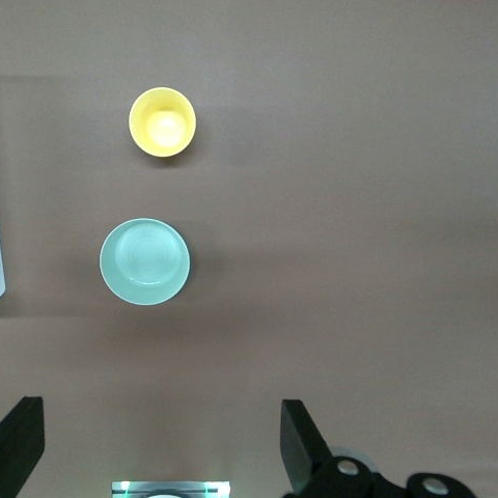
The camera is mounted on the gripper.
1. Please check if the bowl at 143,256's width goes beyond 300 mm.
No
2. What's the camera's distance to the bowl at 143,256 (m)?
0.588 m
